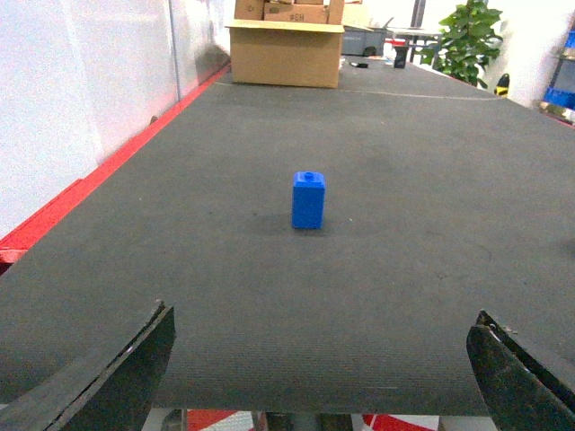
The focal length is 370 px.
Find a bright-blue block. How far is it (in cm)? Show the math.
Location: (306, 204)
Opposite edges: (307, 228), (310, 172)
Apparent span = sqrt((310 - 307)^2 + (228 - 172)^2) = 56 px
True span: about 8.4 cm
Depth = focal length * true span / apparent span = 370 * 8.4 / 56 = 55.5 cm
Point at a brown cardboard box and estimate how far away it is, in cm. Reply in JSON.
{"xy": [312, 13], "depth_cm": 149.7}
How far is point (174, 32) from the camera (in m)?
1.221
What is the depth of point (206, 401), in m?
0.340
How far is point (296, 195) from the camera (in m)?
0.517
